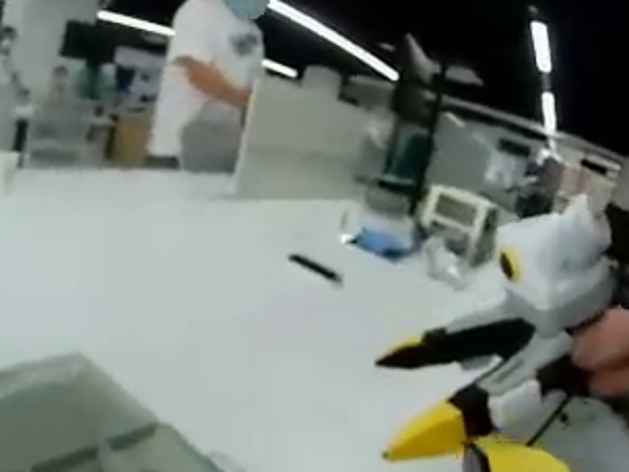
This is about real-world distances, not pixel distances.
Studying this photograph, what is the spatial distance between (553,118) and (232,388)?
6.041m

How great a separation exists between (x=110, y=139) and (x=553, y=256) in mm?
4489

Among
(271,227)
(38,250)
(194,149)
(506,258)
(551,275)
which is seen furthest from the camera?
(194,149)

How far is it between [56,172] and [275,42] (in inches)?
181.49

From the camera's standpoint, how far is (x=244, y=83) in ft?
5.622

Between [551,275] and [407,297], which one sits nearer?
[551,275]

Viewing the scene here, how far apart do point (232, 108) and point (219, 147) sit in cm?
16.5

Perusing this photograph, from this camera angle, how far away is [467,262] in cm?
122.6

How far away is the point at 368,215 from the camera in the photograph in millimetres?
1464

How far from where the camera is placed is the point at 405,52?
2.014 metres

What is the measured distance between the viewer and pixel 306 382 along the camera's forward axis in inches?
17.88

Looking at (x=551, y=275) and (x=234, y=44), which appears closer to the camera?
(x=551, y=275)

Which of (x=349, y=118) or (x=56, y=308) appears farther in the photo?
(x=349, y=118)

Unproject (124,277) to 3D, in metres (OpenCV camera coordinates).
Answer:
(-0.258, 0.056, 0.560)

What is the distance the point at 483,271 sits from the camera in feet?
4.235

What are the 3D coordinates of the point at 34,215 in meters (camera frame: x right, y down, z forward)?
(-0.502, -0.044, 0.678)

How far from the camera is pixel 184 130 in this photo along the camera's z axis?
152.6 centimetres

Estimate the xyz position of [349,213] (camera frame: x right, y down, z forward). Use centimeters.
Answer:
(11.3, -7.2, 140.3)

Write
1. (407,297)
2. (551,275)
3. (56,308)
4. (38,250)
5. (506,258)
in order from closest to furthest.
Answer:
(551,275) → (506,258) → (56,308) → (38,250) → (407,297)

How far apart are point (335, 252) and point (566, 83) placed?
207.25 inches

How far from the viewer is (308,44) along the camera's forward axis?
5267 mm

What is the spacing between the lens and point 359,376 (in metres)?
0.499

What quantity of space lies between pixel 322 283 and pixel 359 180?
112.9 centimetres
